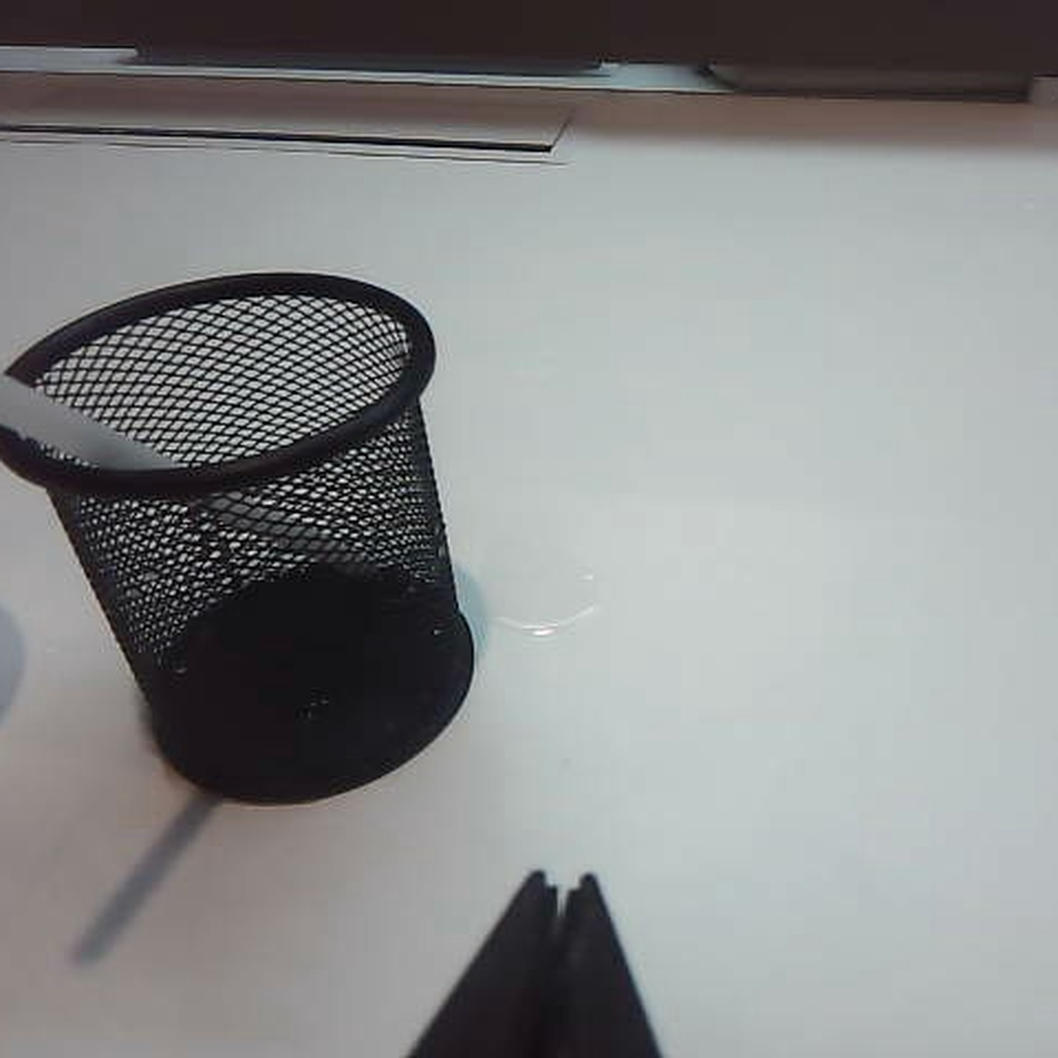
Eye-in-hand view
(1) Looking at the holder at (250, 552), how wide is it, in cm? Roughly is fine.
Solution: 8 cm.
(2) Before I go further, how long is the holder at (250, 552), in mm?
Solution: 130 mm.
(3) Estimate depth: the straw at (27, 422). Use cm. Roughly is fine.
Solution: 17 cm.
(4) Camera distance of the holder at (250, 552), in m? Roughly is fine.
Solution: 0.21 m.
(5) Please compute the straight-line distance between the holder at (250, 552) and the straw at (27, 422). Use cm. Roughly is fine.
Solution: 5 cm.
